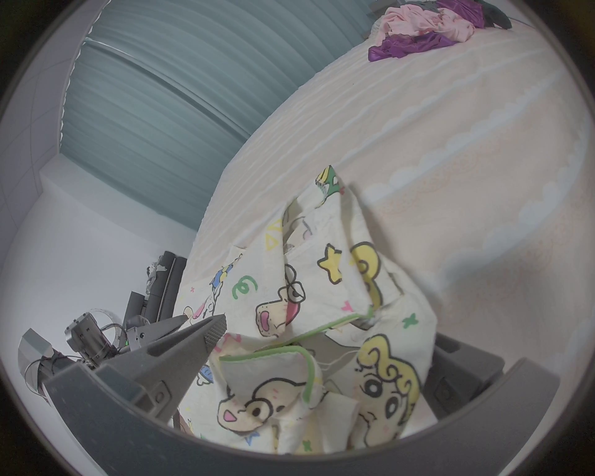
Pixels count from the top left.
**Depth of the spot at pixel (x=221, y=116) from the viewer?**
44 in

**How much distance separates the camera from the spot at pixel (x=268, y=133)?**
23 in

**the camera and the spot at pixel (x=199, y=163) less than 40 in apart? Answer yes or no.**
No

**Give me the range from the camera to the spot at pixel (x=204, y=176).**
62 in

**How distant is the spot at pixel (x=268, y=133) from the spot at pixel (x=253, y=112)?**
37 in

